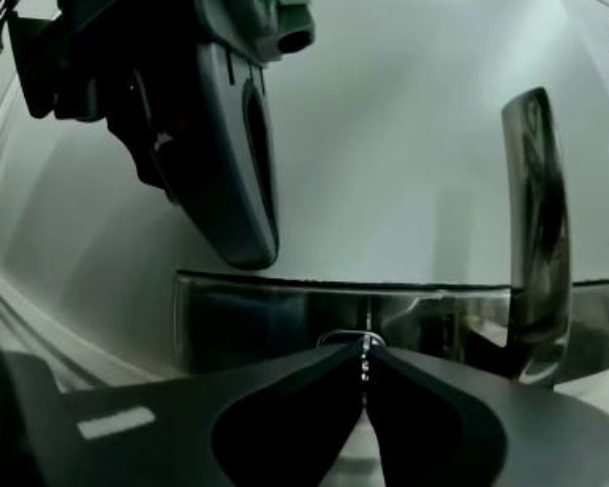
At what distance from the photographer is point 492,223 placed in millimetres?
121

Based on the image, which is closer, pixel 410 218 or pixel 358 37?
pixel 410 218

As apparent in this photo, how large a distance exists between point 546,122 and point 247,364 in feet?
0.669

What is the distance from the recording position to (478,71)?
12.8cm

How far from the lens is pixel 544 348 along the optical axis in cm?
5.5

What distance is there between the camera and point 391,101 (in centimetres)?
14.6

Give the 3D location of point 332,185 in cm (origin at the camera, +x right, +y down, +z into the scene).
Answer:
(1.8, -3.8, 15.3)

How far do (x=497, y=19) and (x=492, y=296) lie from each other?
26.6cm

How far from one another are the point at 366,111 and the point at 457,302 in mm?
144

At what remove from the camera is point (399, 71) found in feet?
0.481

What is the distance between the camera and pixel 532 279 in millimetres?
61

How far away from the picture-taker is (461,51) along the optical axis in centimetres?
13.3

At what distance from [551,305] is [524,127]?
0.073 m

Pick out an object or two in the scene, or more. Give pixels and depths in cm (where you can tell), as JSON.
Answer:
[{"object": "shiny lock plate", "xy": [255, 318], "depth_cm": 15.3}, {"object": "key", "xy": [366, 364]}, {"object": "lever handle", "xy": [537, 233], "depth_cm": 6.0}]

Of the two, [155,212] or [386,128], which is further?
[155,212]

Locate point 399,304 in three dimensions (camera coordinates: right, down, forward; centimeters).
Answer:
(5.4, 3.7, 12.9)

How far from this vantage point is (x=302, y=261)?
0.155 metres
